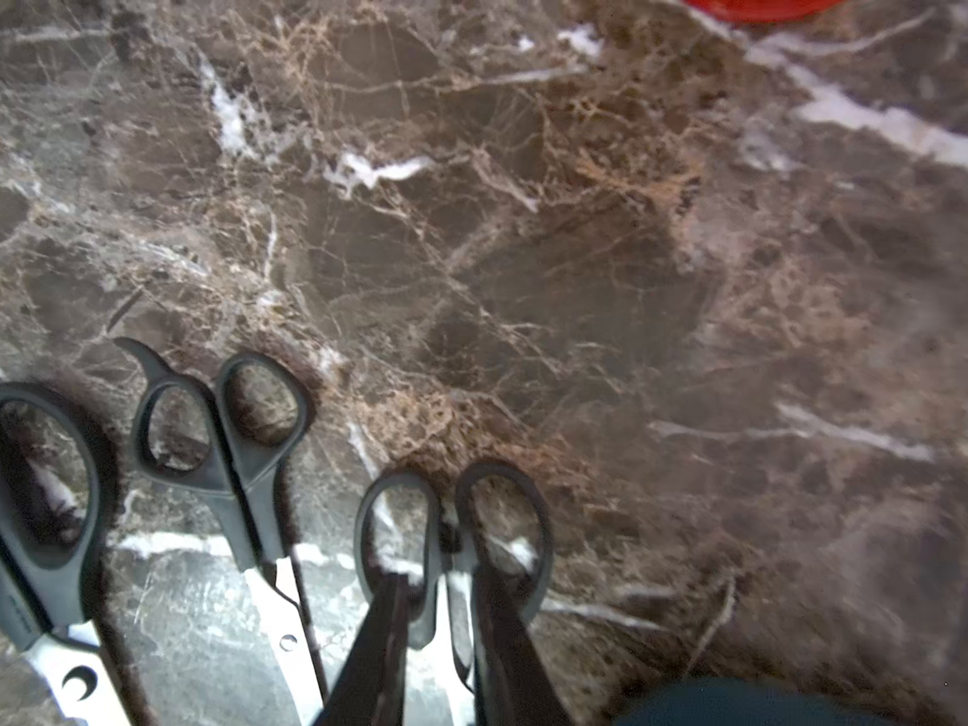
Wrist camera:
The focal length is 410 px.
Measured from the fingertips, the navy-handled scissors seen at (34, 596) is 13.5 centimetres away.
